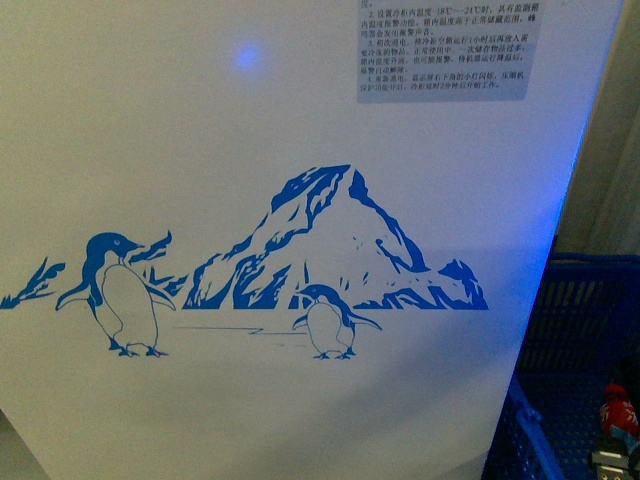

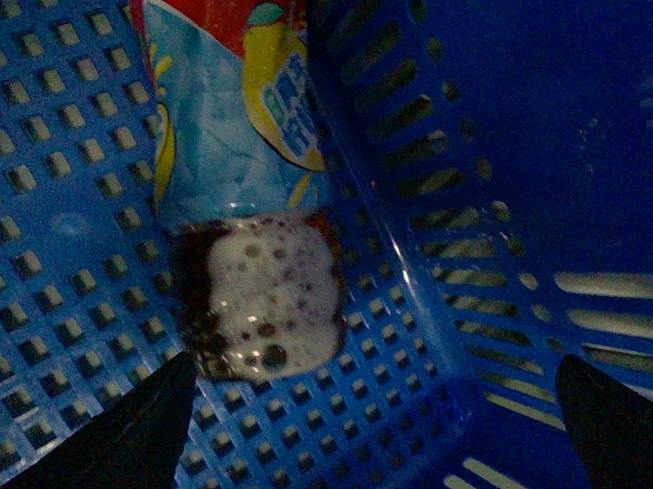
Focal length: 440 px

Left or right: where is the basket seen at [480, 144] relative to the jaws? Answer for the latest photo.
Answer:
Right.
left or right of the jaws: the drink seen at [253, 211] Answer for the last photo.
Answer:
Left.
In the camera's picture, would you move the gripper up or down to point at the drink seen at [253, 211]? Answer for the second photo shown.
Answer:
Up.
